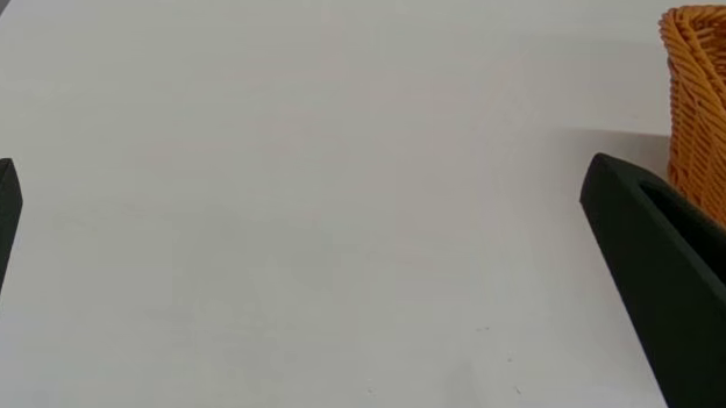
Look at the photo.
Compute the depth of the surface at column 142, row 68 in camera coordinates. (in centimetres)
49.1 centimetres
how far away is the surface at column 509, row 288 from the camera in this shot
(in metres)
0.395 metres
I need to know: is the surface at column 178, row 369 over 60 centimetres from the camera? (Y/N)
N
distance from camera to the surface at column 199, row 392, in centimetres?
31.8 centimetres
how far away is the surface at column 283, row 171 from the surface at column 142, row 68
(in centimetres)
13.6 centimetres
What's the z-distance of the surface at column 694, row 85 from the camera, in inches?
15.9 inches
